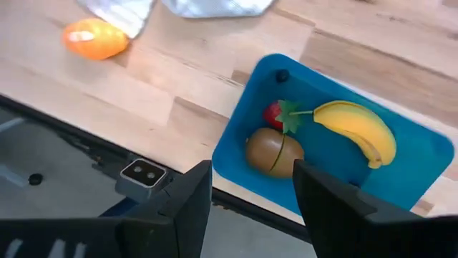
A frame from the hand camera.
[request] To correct an aim that landed on the yellow banana @ [356, 128] when the red berry @ [274, 114] was the target, which way in the image should it move, left or right?
[reply] Left
[request] Nudge the red berry @ [274, 114] a little rightward in the picture: are the yellow banana @ [356, 128] and the red berry @ [274, 114] then closer together or further apart?
[reply] Closer together
